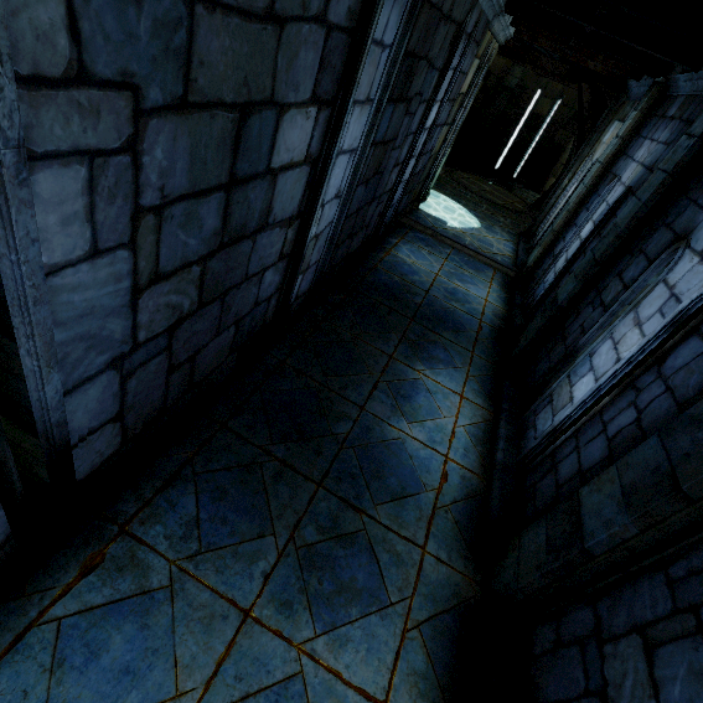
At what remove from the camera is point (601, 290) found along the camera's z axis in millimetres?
4782

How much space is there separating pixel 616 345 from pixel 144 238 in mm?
4034

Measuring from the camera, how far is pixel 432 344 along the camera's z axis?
5.93 meters

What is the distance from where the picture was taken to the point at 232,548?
2.96 metres

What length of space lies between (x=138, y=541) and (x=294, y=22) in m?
3.43

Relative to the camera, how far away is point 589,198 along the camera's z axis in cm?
754

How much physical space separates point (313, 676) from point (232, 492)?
1.35 metres

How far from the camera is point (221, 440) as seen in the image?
11.7 ft

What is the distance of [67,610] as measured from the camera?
7.84ft

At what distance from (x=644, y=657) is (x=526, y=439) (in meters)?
2.67

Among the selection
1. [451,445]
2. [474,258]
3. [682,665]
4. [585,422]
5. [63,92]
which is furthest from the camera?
[474,258]

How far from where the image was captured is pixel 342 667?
8.79ft

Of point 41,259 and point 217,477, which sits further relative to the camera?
point 217,477

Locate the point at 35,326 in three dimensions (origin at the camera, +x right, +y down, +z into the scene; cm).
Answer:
(-133, -11, 164)

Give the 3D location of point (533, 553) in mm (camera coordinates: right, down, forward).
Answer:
(1350, 1498, 3011)

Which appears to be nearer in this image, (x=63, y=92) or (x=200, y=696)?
(x=63, y=92)

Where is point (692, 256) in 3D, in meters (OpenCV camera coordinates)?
(2.89, -0.81, 3.41)

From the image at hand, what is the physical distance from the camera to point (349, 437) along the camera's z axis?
161 inches

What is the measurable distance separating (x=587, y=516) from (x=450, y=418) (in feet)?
7.32

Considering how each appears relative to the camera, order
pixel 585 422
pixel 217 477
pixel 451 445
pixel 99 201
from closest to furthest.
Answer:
pixel 99 201
pixel 217 477
pixel 585 422
pixel 451 445

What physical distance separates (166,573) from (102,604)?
38 centimetres

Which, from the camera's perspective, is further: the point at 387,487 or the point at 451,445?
the point at 451,445

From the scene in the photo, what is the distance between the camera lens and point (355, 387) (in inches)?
184
